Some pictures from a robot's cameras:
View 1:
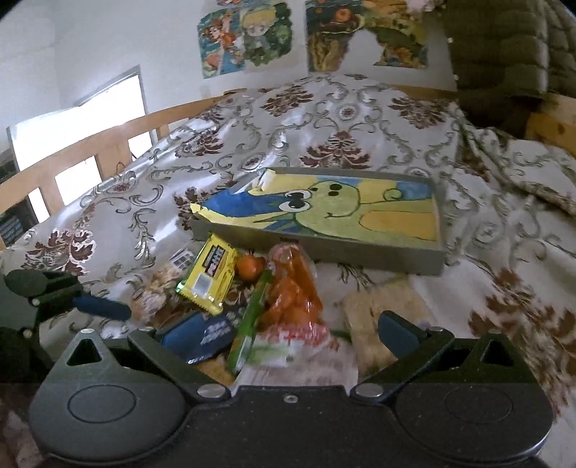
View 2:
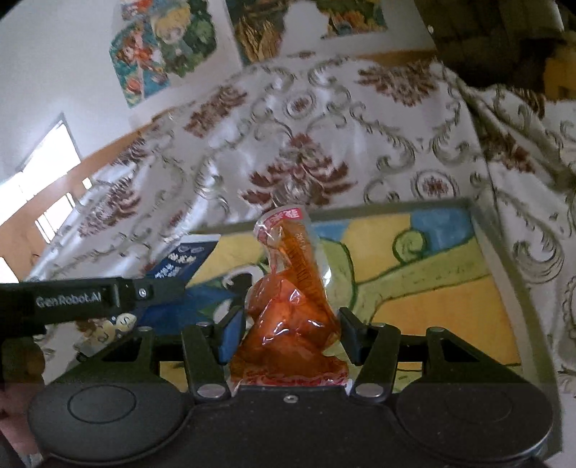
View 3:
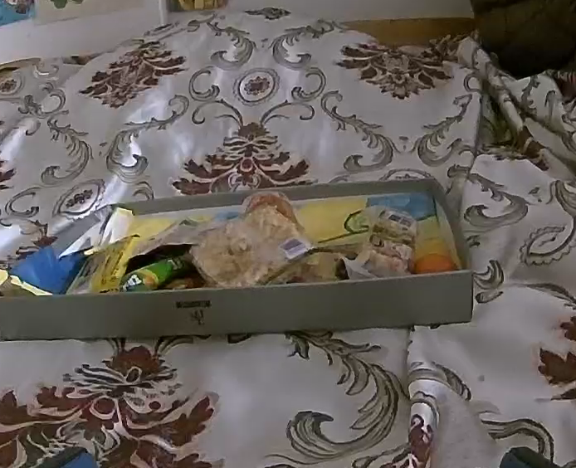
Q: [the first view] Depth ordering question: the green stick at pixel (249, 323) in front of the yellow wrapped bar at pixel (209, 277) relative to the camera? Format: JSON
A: {"estimate": true}
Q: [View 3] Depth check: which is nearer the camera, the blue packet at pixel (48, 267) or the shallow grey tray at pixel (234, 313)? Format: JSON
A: {"estimate": "shallow grey tray"}
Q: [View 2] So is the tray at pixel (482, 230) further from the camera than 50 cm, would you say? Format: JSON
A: {"estimate": false}
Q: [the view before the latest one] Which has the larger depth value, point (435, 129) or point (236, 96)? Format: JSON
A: {"estimate": "point (236, 96)"}
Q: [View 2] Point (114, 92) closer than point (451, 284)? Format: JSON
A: {"estimate": false}
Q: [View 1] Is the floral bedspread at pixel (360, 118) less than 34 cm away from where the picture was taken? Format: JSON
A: {"estimate": false}
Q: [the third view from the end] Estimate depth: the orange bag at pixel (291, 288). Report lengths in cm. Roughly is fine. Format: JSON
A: {"estimate_cm": 27}
